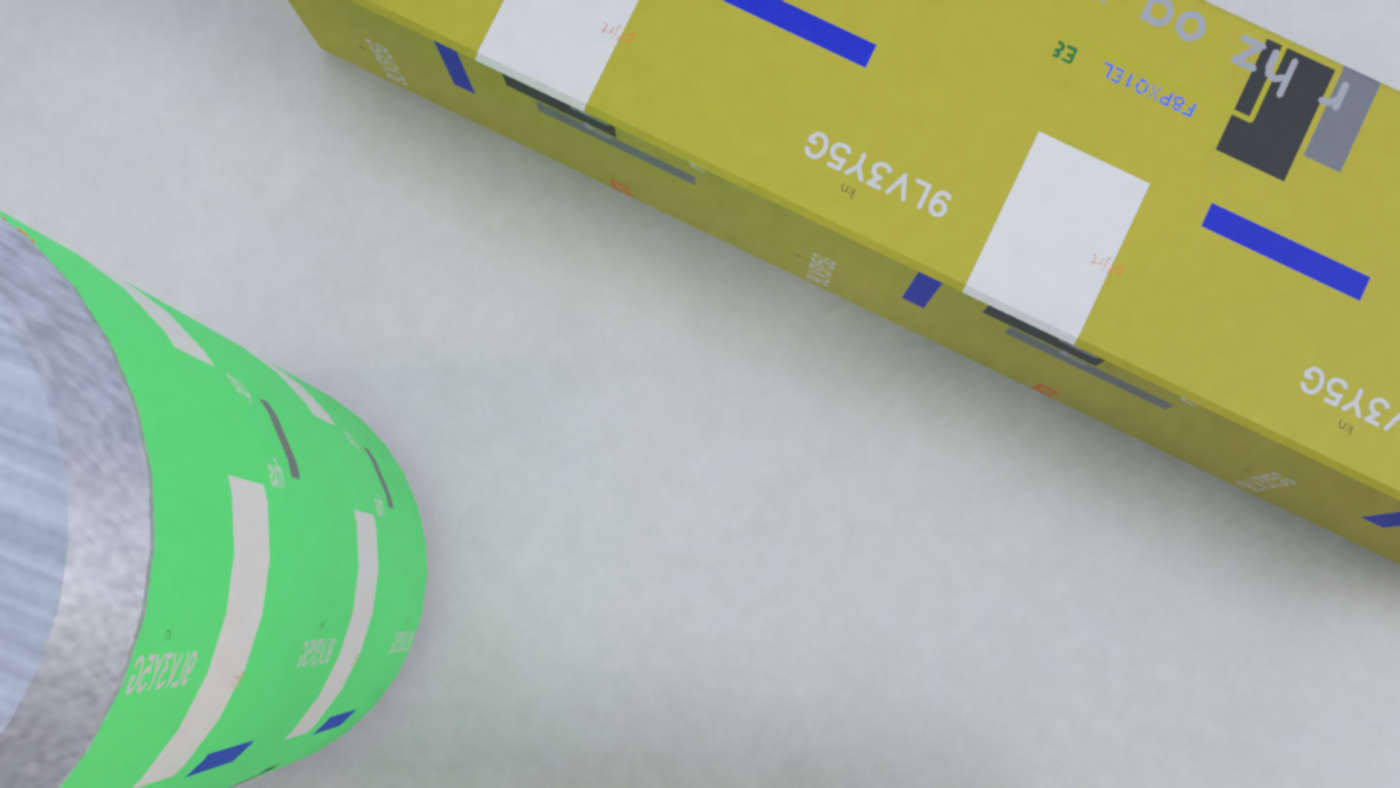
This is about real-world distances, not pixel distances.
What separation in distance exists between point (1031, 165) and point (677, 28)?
44 mm

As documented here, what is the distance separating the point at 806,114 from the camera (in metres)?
0.22

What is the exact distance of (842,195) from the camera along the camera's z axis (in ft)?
0.72

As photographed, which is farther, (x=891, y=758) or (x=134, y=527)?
(x=891, y=758)

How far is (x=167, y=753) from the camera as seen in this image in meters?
0.15

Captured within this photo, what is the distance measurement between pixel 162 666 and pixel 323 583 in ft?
0.16

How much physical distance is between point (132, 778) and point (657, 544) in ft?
0.39

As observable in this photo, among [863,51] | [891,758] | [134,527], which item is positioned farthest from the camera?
[891,758]

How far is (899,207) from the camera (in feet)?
0.72

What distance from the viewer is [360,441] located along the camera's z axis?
225 mm

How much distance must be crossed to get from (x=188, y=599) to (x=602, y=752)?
0.12m

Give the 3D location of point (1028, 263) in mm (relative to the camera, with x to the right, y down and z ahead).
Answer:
(38, -15, 218)

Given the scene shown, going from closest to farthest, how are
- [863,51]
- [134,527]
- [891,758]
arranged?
[134,527]
[863,51]
[891,758]

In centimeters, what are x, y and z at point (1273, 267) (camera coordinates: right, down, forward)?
(6.6, -1.5, 21.8)

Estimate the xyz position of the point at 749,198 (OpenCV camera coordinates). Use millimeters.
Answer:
(6, -23, 224)

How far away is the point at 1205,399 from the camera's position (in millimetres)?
217

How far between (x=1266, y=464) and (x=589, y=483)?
87mm

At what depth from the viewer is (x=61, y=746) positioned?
121 millimetres

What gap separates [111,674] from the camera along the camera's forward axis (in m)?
0.12

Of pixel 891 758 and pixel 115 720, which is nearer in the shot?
pixel 115 720

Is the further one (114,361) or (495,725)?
(495,725)

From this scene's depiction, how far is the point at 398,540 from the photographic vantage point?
0.741 feet

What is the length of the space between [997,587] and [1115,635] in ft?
0.06
